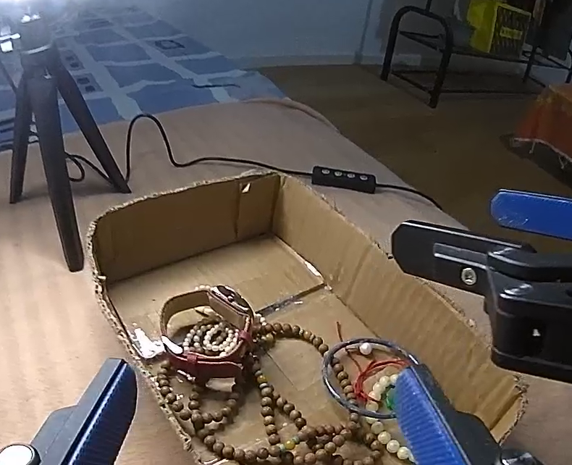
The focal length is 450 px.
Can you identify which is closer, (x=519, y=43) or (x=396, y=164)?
(x=396, y=164)

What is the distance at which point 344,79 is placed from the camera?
185.9cm

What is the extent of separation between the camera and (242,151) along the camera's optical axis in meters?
0.512

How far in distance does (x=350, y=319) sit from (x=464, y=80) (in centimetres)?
216.9

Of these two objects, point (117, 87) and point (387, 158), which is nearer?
point (117, 87)

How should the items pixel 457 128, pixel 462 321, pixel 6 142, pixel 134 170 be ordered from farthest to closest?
pixel 457 128, pixel 6 142, pixel 134 170, pixel 462 321

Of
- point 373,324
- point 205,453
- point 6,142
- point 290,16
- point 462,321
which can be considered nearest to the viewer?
point 205,453

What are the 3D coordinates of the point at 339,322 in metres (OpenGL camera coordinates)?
(0.039, -0.065, -0.317)

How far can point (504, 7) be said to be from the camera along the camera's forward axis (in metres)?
1.752

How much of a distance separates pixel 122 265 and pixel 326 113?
1316 mm

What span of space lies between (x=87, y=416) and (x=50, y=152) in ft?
0.917

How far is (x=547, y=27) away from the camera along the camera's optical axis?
6.367 feet

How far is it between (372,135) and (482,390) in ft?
4.148

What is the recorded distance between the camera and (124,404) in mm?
103

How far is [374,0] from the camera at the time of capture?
192.4cm

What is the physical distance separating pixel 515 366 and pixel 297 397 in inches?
7.60

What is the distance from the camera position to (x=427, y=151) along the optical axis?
139.9cm

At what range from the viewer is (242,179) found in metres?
0.345

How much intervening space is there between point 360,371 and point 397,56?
215.0 centimetres

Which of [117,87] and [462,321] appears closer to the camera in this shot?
[462,321]

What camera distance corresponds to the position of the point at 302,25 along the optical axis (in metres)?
1.829

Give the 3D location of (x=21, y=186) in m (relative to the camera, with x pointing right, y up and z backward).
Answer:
(-0.261, 0.049, -0.386)

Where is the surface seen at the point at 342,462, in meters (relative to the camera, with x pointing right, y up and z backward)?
(0.033, -0.127, -0.222)
